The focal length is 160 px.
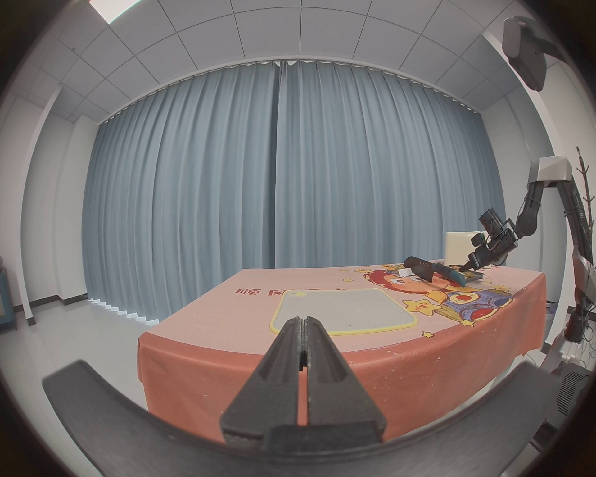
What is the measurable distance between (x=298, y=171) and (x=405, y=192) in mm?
963

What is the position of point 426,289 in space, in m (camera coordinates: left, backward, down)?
(-0.355, -0.358, 0.147)

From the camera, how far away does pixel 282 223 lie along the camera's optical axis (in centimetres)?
122.0

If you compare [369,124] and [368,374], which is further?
[369,124]

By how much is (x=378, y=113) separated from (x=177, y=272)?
8.038 ft

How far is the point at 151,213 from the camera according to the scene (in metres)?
1.22

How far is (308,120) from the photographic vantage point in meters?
1.24

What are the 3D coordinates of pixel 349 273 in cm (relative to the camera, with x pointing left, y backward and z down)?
(-20.6, -61.7, 14.8)

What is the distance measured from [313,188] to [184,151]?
126.5 centimetres

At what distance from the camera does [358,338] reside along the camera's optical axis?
20.3 cm

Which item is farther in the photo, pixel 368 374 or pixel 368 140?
pixel 368 140

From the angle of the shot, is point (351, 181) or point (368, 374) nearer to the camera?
point (368, 374)

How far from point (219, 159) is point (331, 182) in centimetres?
97.0

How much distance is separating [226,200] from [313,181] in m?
0.73

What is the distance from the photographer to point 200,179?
1.23 meters

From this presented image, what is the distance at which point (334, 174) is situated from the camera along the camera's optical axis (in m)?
1.25

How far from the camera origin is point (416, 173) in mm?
1224

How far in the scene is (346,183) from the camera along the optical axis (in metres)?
1.25

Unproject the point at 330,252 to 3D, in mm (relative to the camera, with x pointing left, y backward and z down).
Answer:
(-260, -1236, 131)

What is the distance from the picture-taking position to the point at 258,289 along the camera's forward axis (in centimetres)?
44.4

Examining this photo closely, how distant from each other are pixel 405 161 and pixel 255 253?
1.56 meters
